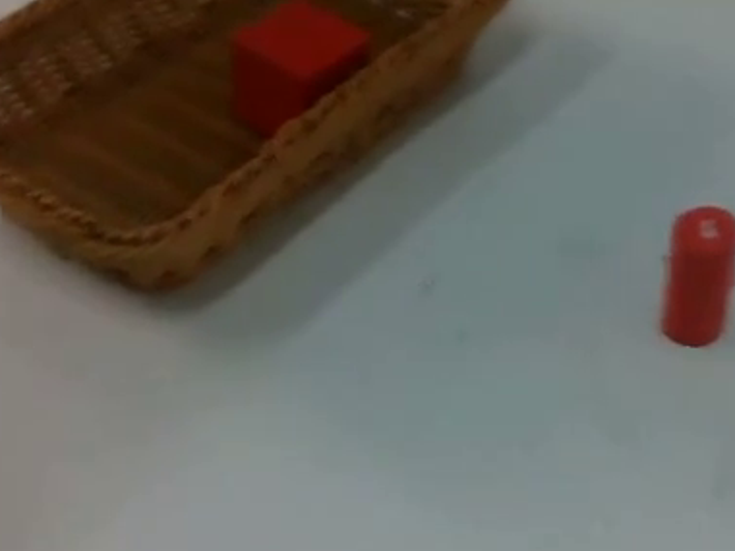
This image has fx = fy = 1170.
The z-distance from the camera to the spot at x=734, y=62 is 0.661 m.
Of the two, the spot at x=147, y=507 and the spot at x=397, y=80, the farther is the spot at x=397, y=80.
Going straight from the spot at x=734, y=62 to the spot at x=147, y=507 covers 0.405 m.
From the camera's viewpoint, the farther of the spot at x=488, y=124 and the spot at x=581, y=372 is the spot at x=488, y=124.
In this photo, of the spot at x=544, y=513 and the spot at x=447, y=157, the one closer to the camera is the spot at x=544, y=513.
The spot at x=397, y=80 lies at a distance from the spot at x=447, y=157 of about 0.057 m.
